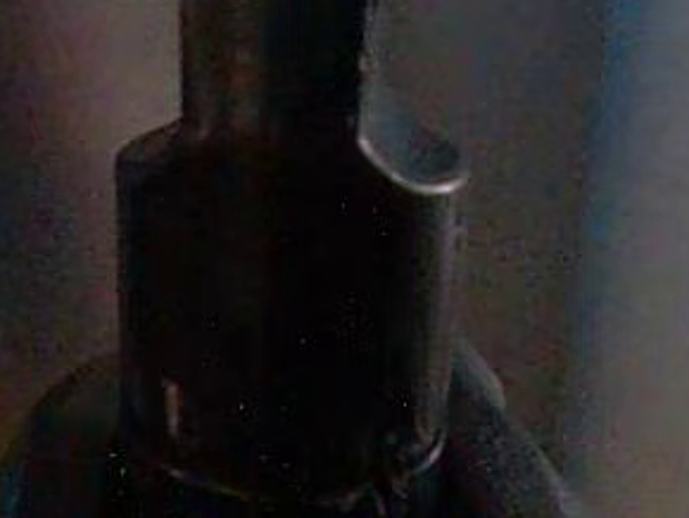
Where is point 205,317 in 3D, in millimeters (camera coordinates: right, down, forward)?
(-9, 4, 60)

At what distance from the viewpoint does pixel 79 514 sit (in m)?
0.06

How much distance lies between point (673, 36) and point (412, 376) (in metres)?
0.67

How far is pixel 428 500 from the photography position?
0.07m

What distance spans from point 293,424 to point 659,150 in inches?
27.46

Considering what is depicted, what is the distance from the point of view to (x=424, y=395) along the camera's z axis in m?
0.07

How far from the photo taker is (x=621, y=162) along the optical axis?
741 millimetres

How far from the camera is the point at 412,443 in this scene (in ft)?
0.21

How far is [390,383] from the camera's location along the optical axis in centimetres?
6.3

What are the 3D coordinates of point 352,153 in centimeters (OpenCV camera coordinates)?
(0.0, -0.6, 5.9)

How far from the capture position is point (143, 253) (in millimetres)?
61

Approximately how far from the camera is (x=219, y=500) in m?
0.06

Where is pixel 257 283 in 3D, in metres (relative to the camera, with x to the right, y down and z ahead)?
(-0.005, 0.002, 0.059)

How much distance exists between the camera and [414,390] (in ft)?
0.21
